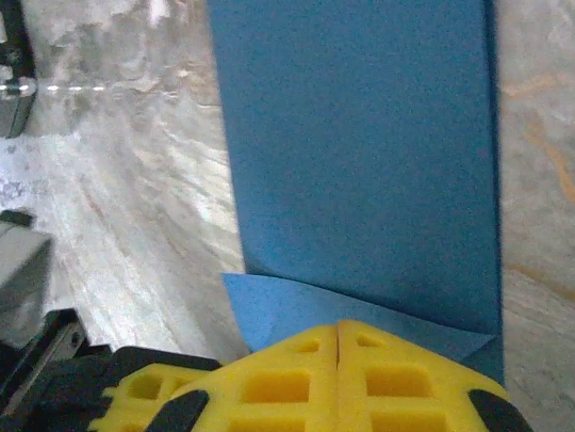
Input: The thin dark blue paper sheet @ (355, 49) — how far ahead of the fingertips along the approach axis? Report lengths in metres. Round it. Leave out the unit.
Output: 0.03
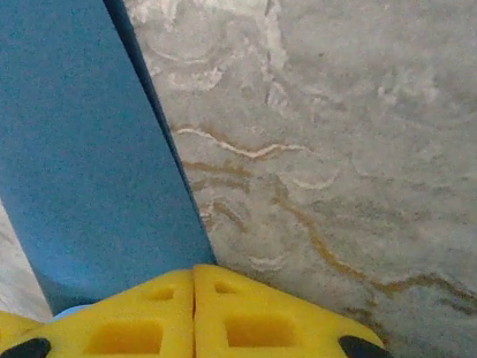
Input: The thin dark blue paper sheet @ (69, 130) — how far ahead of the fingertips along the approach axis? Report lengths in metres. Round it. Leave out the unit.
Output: 0.03
